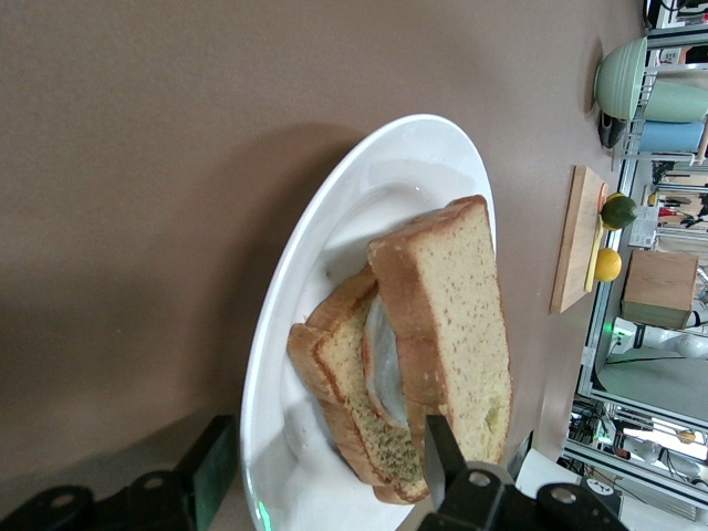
Q1. which way from the plate at pixel [418, 163] is the gripper in the image, left or right?
A1. left

Q2. In camera terms, the target is the bread at pixel [379, 453]: what left/right, up/down and forward/back move should the plate at pixel [418, 163] make to get there? No need to be exact.
A2. left by 2 centimeters, then down by 14 centimeters, then back by 1 centimeter

